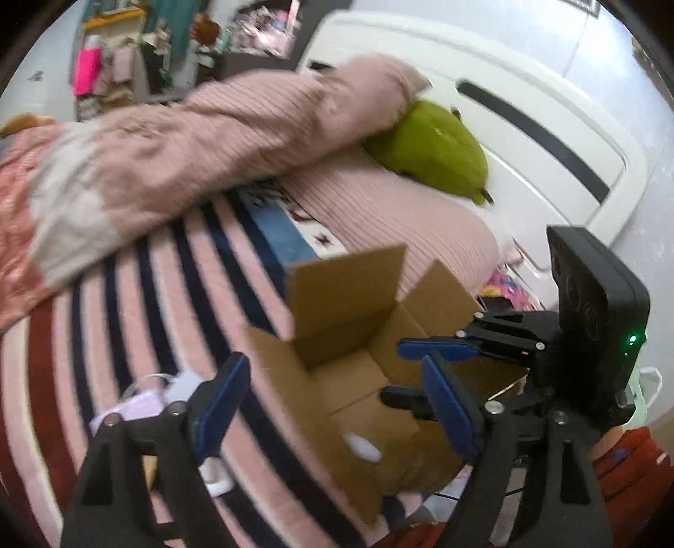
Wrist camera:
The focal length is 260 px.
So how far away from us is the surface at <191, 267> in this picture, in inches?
14.0 in
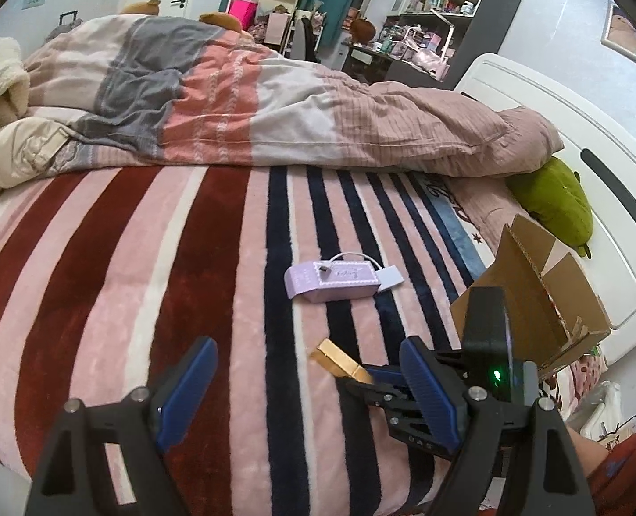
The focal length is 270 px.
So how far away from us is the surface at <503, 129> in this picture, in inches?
17.3 in
